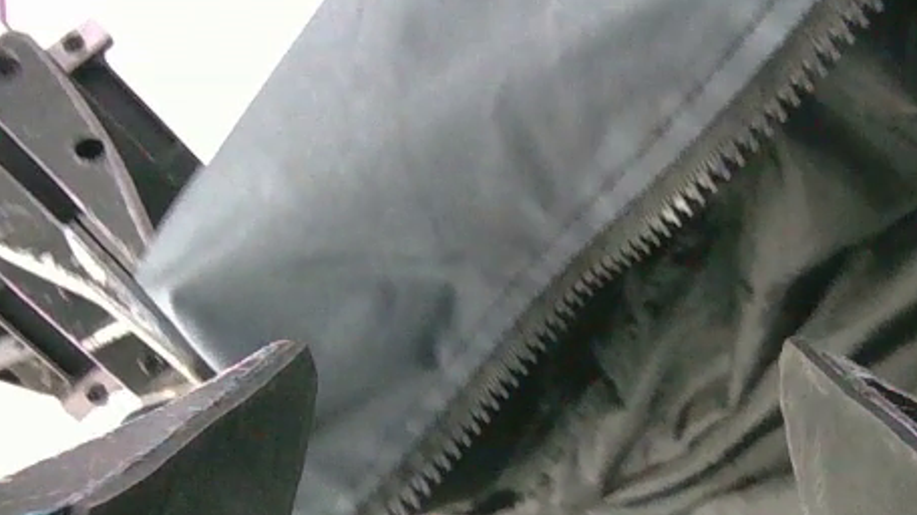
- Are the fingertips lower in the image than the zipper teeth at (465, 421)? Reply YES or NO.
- NO.
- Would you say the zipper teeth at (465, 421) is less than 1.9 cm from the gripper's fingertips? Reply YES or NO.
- NO.
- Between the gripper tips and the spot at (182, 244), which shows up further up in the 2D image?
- The spot at (182, 244).
